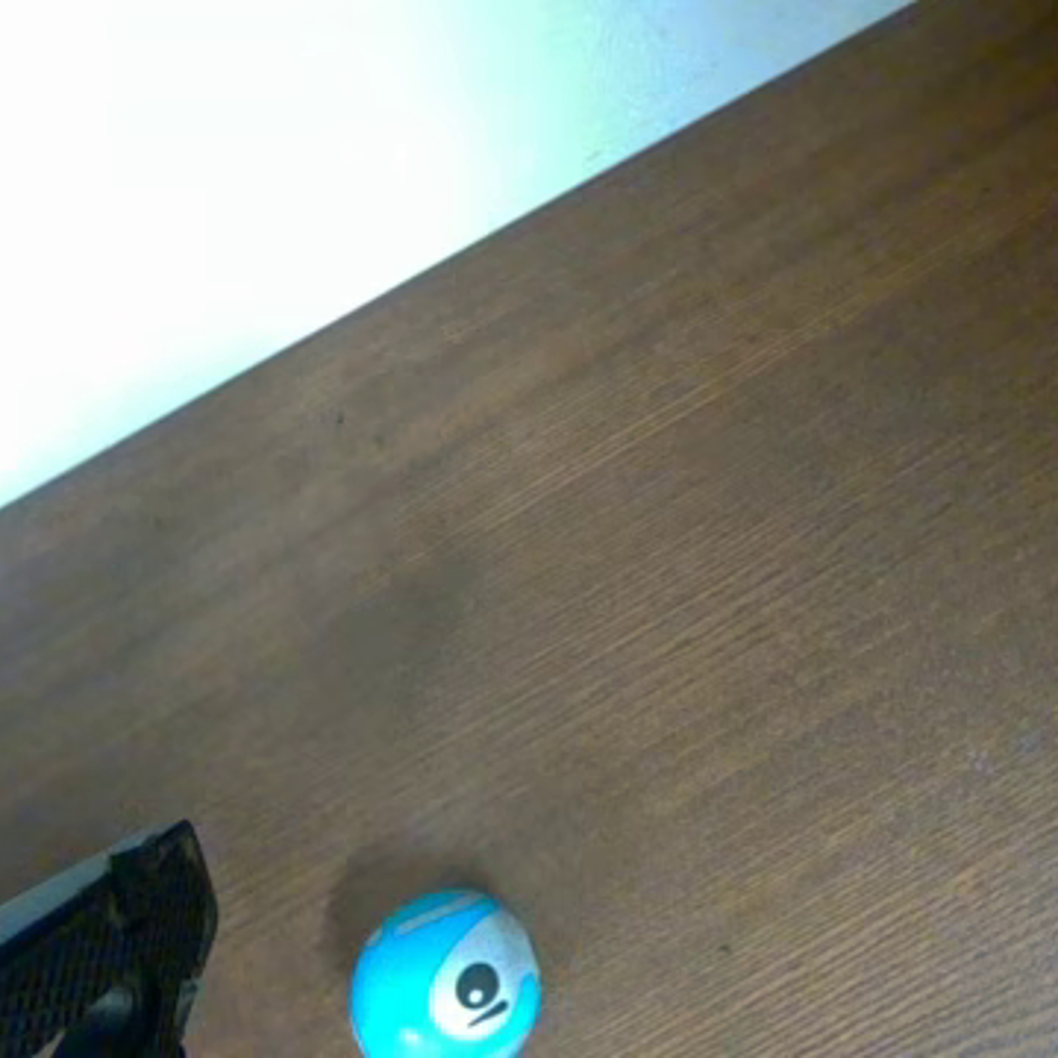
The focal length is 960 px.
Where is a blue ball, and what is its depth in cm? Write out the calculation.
Pixel: (445, 994)
Edge pixels: (357, 974), (539, 974)
Size in pixels = 539 - 357 = 182 px
Physical size ≈ 5.6 cm
Depth = focal length × physical size / size in pixels = 960 × 5.6 / 182 = 29.5 cm
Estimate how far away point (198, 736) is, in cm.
39.1
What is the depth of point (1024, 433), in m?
0.382
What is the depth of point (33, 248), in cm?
37.1
